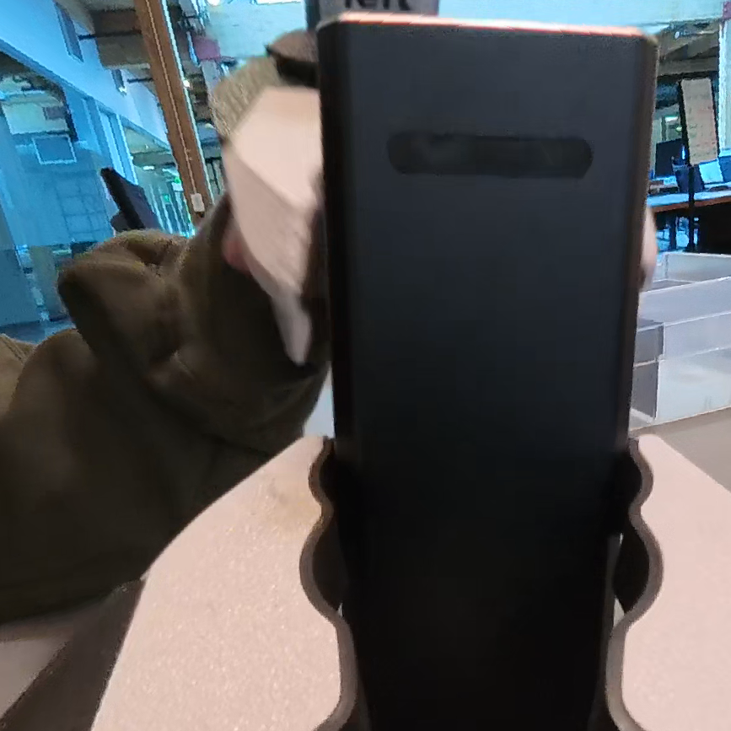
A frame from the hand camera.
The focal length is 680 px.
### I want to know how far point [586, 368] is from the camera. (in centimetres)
The camera is 10.9 cm from point [586, 368].

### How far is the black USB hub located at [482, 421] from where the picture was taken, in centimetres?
Estimated at 11.2 cm.

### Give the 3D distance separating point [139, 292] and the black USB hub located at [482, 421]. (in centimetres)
approx 22.9 cm

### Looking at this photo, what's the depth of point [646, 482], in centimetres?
Maybe 10.3 cm.

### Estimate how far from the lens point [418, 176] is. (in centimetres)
It's about 10.5 cm away.

